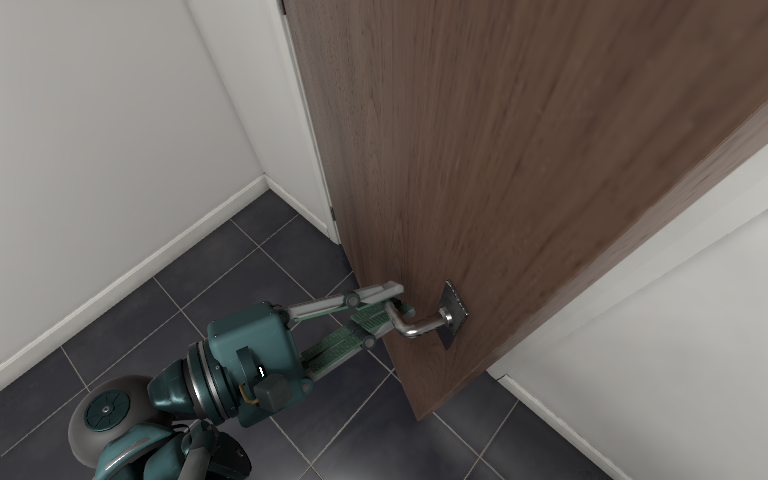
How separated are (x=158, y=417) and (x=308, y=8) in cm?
56.6

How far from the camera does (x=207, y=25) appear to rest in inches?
42.27

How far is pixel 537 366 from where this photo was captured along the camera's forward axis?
41.33 inches

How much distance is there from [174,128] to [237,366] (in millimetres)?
1190

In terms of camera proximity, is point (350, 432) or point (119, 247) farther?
point (119, 247)

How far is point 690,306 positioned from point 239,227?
162.2cm

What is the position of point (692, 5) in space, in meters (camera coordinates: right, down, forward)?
(0.085, -0.065, 0.100)

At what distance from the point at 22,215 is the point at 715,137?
59.84 inches

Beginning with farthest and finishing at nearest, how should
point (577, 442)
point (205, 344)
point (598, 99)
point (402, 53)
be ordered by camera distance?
point (577, 442) > point (205, 344) > point (402, 53) > point (598, 99)

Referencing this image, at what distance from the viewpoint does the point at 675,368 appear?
653 millimetres

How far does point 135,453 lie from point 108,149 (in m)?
1.161

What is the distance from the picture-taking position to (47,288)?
1.264 m

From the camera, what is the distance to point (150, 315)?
1.484m

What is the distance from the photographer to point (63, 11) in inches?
34.72

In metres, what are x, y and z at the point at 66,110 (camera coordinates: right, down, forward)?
(-0.881, -0.359, 1.003)

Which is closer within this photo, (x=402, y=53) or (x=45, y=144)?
(x=402, y=53)

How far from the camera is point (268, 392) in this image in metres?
0.321

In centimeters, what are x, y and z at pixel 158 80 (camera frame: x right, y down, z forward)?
(-70.7, -50.0, 113.5)

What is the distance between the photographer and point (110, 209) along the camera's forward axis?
1.266 meters

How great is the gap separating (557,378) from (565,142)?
3.396ft

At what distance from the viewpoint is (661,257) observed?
0.504 m

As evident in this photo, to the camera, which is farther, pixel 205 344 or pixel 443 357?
pixel 443 357

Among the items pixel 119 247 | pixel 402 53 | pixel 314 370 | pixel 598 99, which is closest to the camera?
pixel 598 99
